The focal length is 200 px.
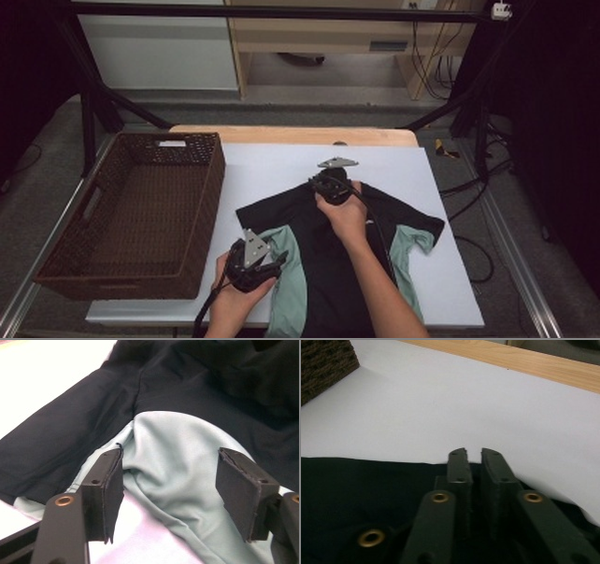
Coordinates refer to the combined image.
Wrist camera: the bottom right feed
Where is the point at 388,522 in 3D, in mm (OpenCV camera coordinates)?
(-45, 52, 149)

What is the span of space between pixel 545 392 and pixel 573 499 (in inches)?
5.04

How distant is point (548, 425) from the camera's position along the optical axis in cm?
19.8

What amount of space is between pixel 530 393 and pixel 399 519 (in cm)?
19.0

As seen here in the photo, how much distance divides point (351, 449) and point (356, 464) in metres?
0.030

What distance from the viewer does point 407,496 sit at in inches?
6.37

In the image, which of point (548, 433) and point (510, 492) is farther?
point (548, 433)

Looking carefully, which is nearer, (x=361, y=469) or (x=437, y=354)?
(x=361, y=469)

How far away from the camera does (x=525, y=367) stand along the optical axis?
0.293 m

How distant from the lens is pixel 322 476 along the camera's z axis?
0.174m

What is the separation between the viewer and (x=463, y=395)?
0.236 metres

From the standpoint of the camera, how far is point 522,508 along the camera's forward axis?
0.218 feet

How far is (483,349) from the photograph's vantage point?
33.2 centimetres

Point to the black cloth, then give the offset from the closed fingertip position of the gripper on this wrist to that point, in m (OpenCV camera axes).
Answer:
(328, 498), offset (-0.109, 0.030, 0.051)

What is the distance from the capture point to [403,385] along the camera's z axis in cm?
25.7

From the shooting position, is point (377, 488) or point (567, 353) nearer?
point (377, 488)

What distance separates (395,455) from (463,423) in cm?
7.5

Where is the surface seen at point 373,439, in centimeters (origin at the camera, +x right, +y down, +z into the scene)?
(-7.8, -1.3, 20.7)
